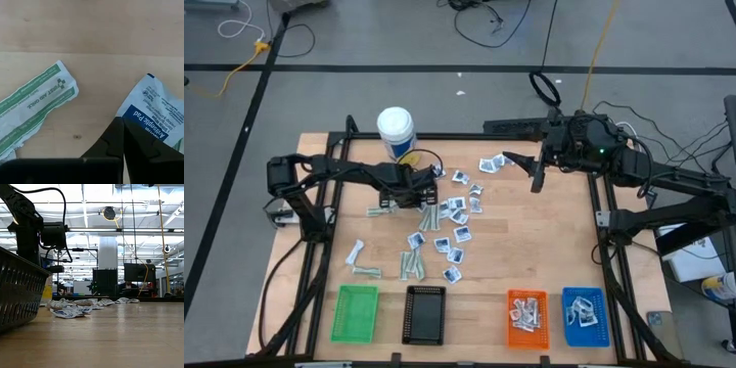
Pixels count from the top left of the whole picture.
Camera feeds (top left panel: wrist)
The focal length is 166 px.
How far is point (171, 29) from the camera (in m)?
0.107
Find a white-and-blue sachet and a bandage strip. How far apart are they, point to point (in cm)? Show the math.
White-and-blue sachet: at (165, 110), depth: about 11.6 cm
Bandage strip: at (13, 123), depth: about 10.2 cm
Difference in the image plane: about 10.0 cm
Depth difference = 11.6 - 10.2 = 1.4 cm
Distance = sqrt(difference in the image plane^2 + depth difference^2) = sqrt(10.0^2 + 1.4^2) = 10.1 cm
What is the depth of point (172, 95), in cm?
11.7
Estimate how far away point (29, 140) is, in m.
0.111
